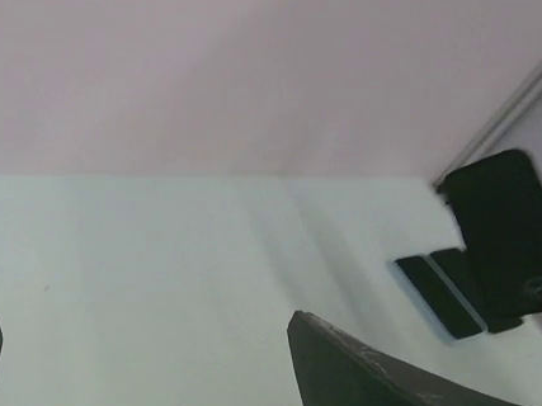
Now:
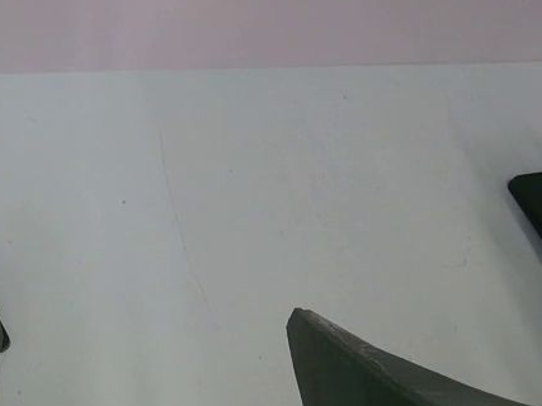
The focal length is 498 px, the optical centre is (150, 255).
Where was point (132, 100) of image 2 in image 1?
[54, 200]
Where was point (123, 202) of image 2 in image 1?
[46, 289]
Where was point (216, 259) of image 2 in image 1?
[127, 338]
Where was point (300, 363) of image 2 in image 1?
on the gripper
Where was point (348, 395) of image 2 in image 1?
on the gripper
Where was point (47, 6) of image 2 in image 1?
out of view
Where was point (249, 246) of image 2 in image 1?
[155, 326]
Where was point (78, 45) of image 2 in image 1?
[7, 153]
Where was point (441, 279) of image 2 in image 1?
hidden
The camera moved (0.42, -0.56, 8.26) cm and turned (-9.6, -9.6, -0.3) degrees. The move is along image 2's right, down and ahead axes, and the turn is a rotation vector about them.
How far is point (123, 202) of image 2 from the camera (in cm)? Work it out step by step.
Same point in image 1: (46, 289)
Lens distortion: small
With the camera's turn undone = (46, 289) rotated by (9.6, 9.6, 0.3) degrees = (131, 205)
Shift in x = 131 − 123 = 8 px, too small to triangulate
Depth by eye ≈ 52.6 cm
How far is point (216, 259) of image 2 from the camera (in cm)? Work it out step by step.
Same point in image 1: (127, 338)
Lens distortion: small
With the camera's turn undone = (127, 338) rotated by (9.6, 9.6, 0.3) degrees = (210, 254)
Shift in x = 210 − 216 = -6 px, too small to triangulate
Depth by eye ≈ 50.2 cm
